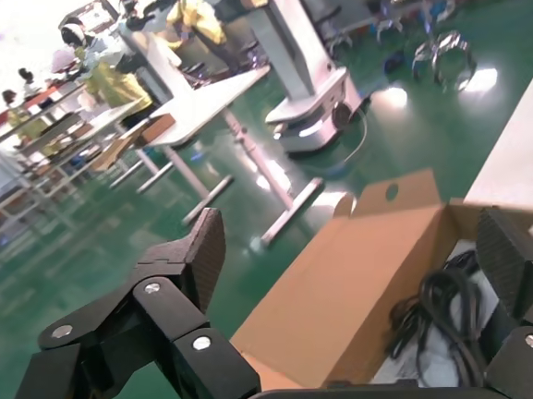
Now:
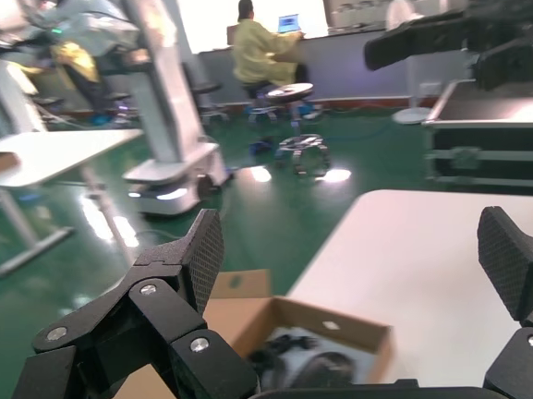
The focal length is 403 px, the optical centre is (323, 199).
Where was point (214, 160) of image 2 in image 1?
[346, 85]
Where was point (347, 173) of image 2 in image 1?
[495, 72]
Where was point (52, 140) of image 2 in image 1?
[197, 96]
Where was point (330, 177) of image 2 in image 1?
[476, 81]
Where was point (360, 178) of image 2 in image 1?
[513, 74]
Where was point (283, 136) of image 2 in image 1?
[416, 44]
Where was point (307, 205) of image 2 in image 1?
[454, 115]
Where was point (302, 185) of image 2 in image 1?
[445, 94]
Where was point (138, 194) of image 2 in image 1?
[279, 134]
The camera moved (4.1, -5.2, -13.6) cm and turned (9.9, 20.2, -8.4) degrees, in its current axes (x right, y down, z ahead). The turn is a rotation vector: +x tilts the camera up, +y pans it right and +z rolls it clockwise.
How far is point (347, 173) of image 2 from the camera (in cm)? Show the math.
Same point in image 1: (495, 72)
Lens distortion: small
With the camera's turn undone = (495, 72) rotated by (-9.9, -20.2, 8.4) degrees = (350, 166)
Parallax in y = 166 - 173 = -7 px, too small to triangulate
Estimated depth: about 278.7 cm
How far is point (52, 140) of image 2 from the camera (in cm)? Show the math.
Same point in image 1: (197, 96)
Lens distortion: small
With the camera's turn undone = (197, 96) rotated by (-9.9, -20.2, 8.4) degrees = (38, 125)
Parallax in y = 125 - 140 = -15 px
Pixels from centre = 125 - 199 = -74 px
Depth = (focal length * move down - pixels from centre * move ahead) / parallax = (403 * (-5.2) - (-74) * (-13.6)) / (-15) = (-2095.6 - 1006.4) / (-15) = -3102 / (-15) = 206.8 cm
